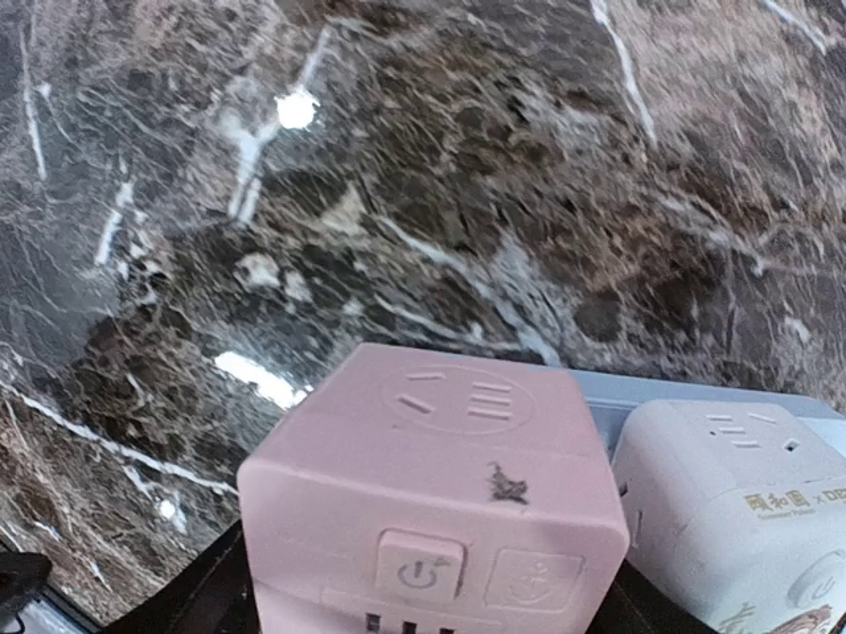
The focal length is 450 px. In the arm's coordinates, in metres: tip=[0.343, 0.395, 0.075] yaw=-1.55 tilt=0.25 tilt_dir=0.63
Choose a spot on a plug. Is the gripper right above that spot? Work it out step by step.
Plug: pixel (732, 492)
Going straight down, the gripper lands at: (437, 429)
Offset right in the picture ≈ 0.062 m
Offset up in the picture ≈ 0.027 m, after correcting for the viewing angle (in raw pixels, the point is below the landing spot)
Picture right, in the arm's axes = (cos(yaw), sin(yaw)) = (cos(-1.55), sin(-1.55)) = (0.021, -1.000)
Picture up, in the arm's axes = (-sin(yaw), cos(yaw)) = (1.000, 0.021)
Move = offset right × picture right + offset up × picture up = 0.062 × (0.021, -1.000) + 0.027 × (1.000, 0.021) = (0.028, -0.061) m
New position = tip + move = (0.343, 0.395) + (0.028, -0.061) = (0.371, 0.334) m
Length of the move = √(0.028² + (-0.061)²) = 0.067 m
Lined up (within 0.02 m)? 0.067 ≥ 0.02, so no
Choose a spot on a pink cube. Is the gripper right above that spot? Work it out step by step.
Pink cube: pixel (432, 495)
Going straight down, the gripper lands at: (437, 429)
Offset right in the picture ≈ 0.008 m
Offset up in the picture ≈ 0.037 m, after correcting for the viewing angle (in raw pixels, the point is below the landing spot)
Picture right, in the arm's axes = (cos(yaw), sin(yaw)) = (cos(-1.55), sin(-1.55)) = (0.021, -1.000)
Picture up, in the arm's axes = (-sin(yaw), cos(yaw)) = (1.000, 0.021)
Move = offset right × picture right + offset up × picture up = 0.008 × (0.021, -1.000) + 0.037 × (1.000, 0.021) = (0.037, -0.007) m
New position = tip + move = (0.343, 0.395) + (0.037, -0.007) = (0.380, 0.388) m
Length of the move = √(0.037² + (-0.007)²) = 0.038 m
Lined up (within 0.02 m)? 0.038 ≥ 0.02, so no
